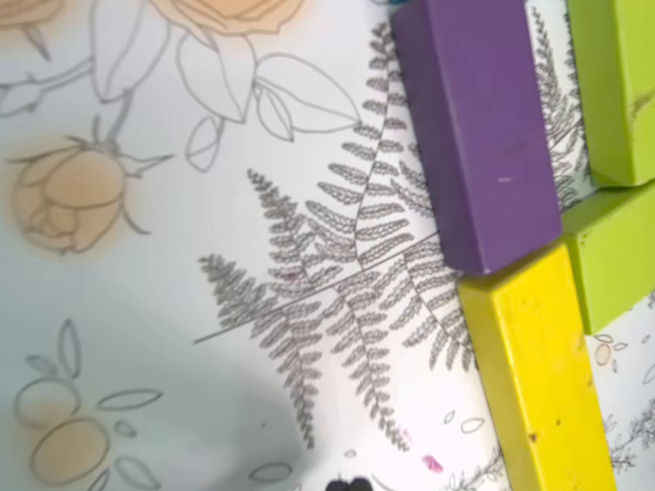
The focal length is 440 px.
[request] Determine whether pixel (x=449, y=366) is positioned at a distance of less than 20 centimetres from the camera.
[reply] yes
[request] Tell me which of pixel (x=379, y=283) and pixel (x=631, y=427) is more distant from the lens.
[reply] pixel (x=631, y=427)
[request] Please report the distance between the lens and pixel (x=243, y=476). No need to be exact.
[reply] 10 centimetres
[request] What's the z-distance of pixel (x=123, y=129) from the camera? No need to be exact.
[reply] 8 centimetres
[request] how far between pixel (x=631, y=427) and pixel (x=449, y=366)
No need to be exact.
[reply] 9 centimetres
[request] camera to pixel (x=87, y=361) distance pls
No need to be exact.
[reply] 8 centimetres
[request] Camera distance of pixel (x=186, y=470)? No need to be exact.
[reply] 9 centimetres
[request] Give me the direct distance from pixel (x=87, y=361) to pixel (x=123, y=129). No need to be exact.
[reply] 4 centimetres
